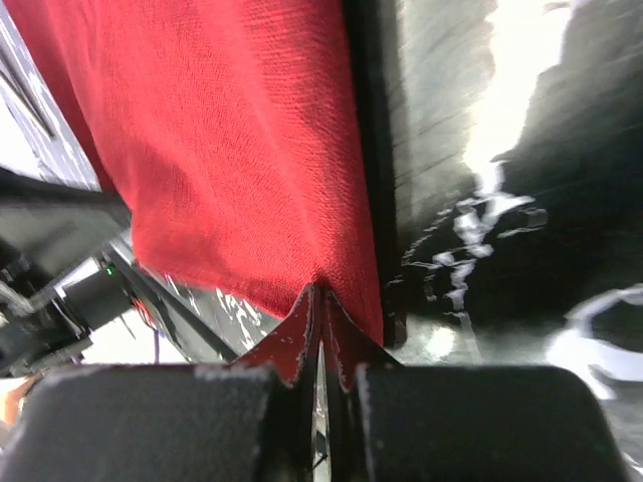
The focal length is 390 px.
[INFO] range to the surface at x=400, y=354: 13.9 centimetres.
[INFO] measured depth of the surface at x=380, y=390: 3.4 centimetres.
[INFO] closest between the surface at x=138, y=181 and the surface at x=15, y=52: The surface at x=138, y=181.
[INFO] depth of the surface at x=524, y=314: 9.2 centimetres.
